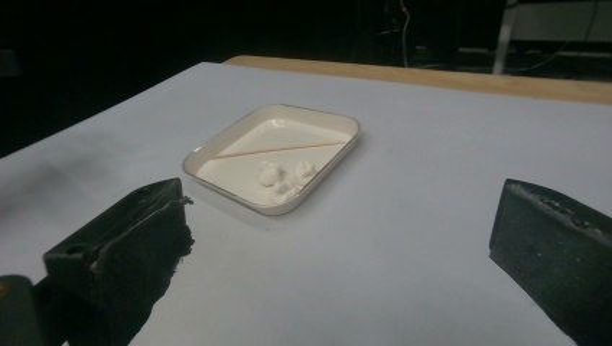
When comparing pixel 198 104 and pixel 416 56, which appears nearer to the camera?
pixel 198 104

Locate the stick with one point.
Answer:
(283,149)

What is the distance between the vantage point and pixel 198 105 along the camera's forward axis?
486mm

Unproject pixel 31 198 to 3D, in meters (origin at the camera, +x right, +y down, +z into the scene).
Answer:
(-0.319, 0.030, 0.362)

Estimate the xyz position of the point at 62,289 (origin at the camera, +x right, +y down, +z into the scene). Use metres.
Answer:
(-0.044, 0.021, 0.056)

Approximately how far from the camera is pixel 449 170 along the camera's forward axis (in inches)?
10.70

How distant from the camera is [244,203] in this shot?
0.889 ft

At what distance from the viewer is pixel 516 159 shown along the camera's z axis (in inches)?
10.54

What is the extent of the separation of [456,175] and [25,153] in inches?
22.88

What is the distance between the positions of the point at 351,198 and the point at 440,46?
1.67 m

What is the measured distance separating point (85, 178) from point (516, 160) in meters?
0.46

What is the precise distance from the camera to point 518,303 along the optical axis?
177 millimetres

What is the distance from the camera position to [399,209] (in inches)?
9.78

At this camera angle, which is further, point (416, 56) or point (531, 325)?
point (416, 56)

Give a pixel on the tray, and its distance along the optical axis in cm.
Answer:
[344,153], 30.1 cm

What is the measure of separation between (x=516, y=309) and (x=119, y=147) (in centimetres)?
45.9

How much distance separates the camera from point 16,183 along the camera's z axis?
15.54 inches

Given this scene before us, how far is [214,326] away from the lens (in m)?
0.20

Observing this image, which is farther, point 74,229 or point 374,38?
point 374,38
